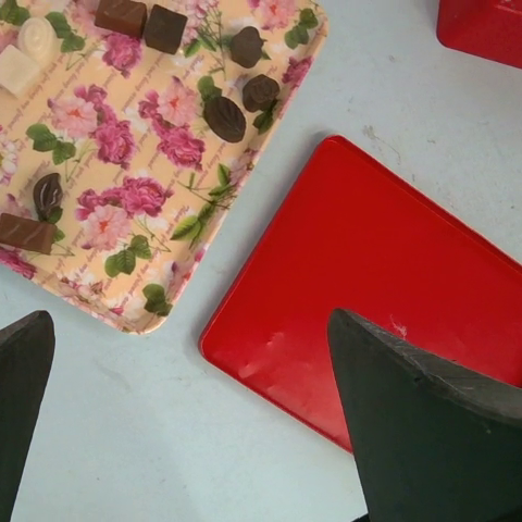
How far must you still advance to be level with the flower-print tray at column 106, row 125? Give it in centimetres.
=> 21.1 centimetres
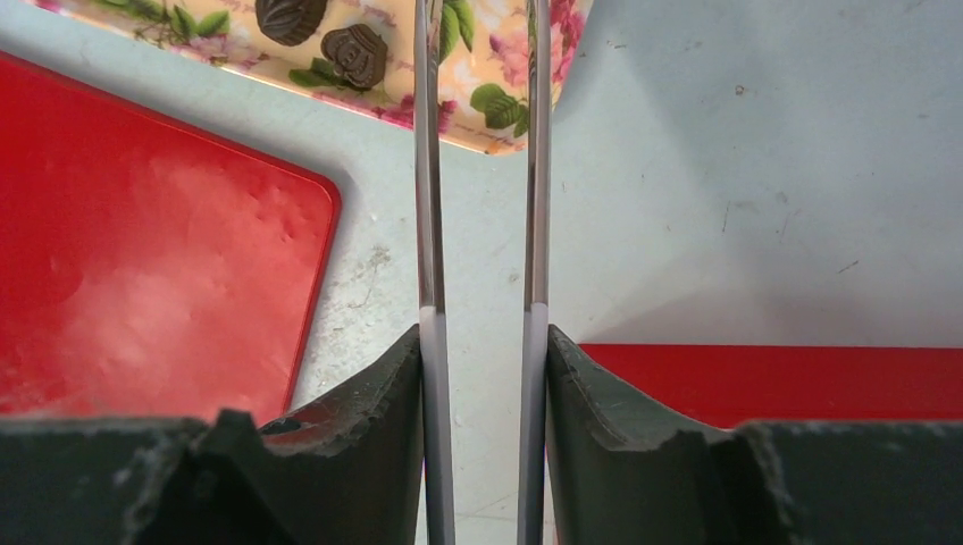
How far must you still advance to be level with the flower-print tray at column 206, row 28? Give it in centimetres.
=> 14.6 centimetres
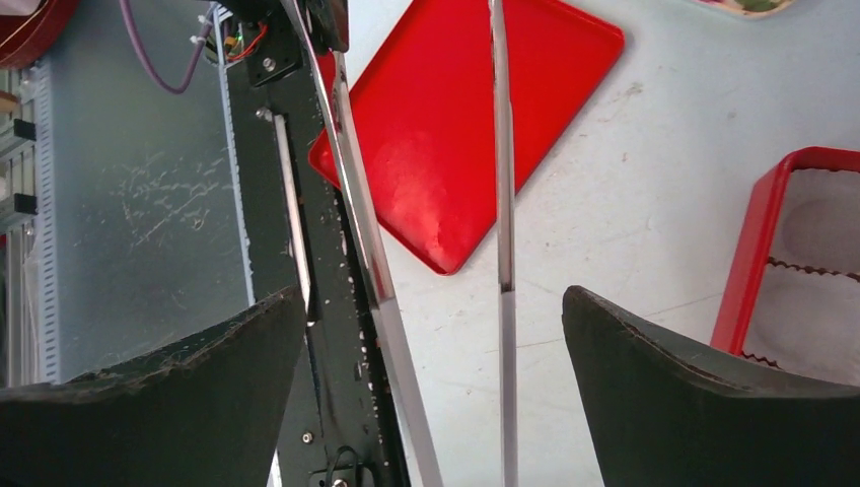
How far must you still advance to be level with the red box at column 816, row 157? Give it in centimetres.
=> 12.0 centimetres
